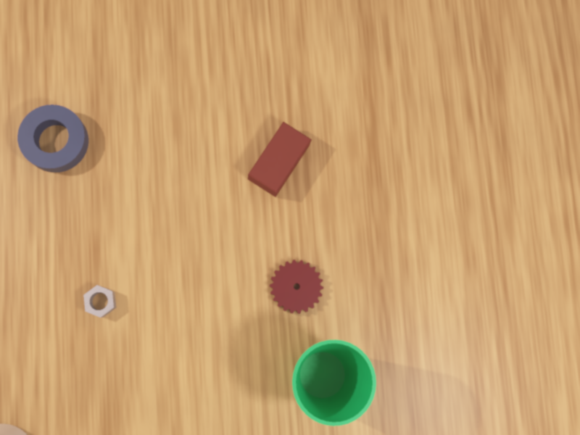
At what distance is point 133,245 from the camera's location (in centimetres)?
67.2

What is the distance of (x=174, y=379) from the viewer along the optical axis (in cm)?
65.6

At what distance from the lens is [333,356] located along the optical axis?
2.178 ft

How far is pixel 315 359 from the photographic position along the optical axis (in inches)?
26.08

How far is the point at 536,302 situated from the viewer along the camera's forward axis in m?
0.688

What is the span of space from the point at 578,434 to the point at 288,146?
38.4cm

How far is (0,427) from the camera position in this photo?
0.617 m

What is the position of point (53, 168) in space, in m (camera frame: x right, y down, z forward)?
(-0.219, -0.045, 0.661)

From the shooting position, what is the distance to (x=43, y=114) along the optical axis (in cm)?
66.6

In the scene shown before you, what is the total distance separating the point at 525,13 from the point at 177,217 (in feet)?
1.346

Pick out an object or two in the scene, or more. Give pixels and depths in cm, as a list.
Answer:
- nut (90, 296): 65.0 cm
- block (279, 159): 66.7 cm

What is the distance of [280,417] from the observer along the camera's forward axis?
65.7 centimetres

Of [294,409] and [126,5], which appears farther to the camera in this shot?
[126,5]

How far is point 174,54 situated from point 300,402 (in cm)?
35.7

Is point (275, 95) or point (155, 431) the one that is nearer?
point (155, 431)

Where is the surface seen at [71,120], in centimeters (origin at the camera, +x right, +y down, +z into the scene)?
(-20.4, -9.0, 66.7)

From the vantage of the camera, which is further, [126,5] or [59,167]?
[126,5]

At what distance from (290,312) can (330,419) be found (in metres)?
0.121
